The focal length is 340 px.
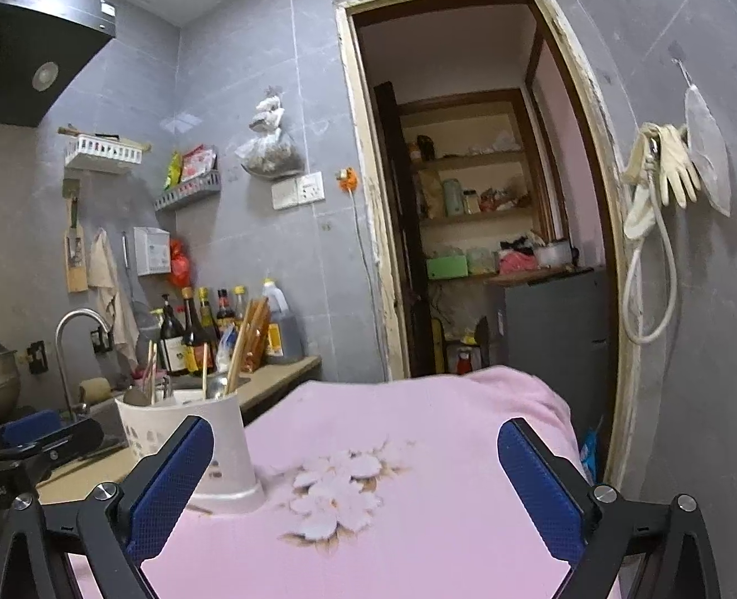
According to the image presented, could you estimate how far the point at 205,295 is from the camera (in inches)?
42.28

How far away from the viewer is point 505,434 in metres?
0.103

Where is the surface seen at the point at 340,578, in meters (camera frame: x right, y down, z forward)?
(-0.018, 0.216, 0.201)

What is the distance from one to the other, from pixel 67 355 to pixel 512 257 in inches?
81.99

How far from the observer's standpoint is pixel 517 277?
53.05 inches

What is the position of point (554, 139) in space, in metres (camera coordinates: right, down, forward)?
(1.060, -0.916, 1.589)

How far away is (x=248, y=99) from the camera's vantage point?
101.9 centimetres

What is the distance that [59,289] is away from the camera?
2.179ft

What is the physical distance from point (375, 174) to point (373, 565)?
928 millimetres

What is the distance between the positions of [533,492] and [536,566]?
18.8 centimetres

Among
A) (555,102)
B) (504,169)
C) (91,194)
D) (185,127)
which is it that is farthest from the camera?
(504,169)

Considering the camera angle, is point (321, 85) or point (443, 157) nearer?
point (321, 85)

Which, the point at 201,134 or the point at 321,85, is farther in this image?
the point at 201,134

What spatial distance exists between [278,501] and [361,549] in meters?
0.122

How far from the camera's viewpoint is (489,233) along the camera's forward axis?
211.5cm

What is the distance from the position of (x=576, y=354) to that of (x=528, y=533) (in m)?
1.155

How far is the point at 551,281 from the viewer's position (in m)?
1.155

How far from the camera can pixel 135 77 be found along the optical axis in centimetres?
89.3

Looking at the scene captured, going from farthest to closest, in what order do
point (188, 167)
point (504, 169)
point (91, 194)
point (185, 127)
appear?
point (504, 169)
point (185, 127)
point (188, 167)
point (91, 194)

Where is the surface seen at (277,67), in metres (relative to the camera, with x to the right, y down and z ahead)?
(-0.304, -0.826, 0.978)

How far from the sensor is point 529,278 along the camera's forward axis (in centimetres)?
121.6

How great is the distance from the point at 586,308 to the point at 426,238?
49.90 inches

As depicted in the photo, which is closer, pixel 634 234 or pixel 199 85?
pixel 634 234
